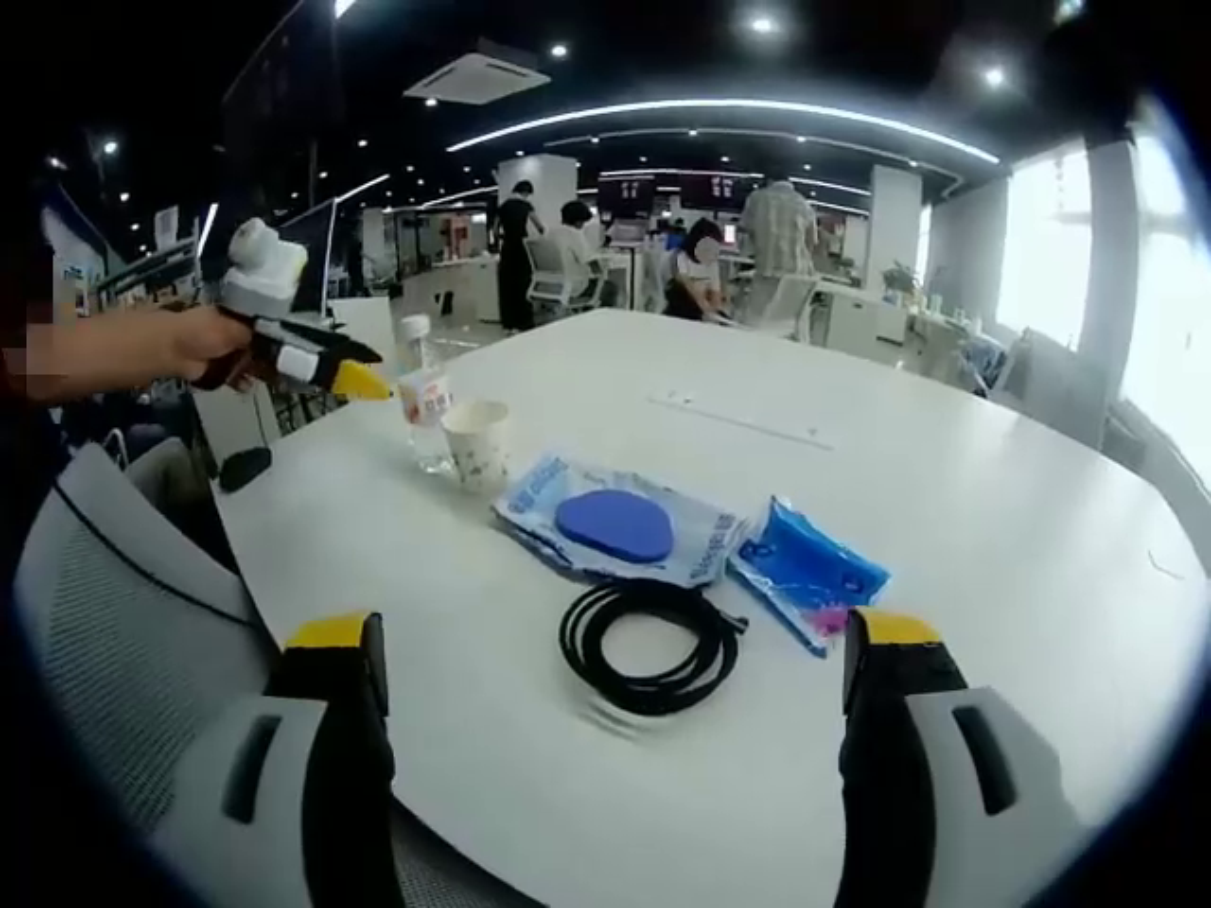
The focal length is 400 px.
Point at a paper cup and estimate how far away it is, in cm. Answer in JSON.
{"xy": [481, 445], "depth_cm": 36.8}
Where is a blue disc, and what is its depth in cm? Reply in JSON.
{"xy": [612, 521], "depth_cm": 35.5}
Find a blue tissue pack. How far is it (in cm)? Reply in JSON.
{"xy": [708, 534], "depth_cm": 33.4}
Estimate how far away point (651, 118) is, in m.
3.736
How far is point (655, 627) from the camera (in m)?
0.270
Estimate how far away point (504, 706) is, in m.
0.209
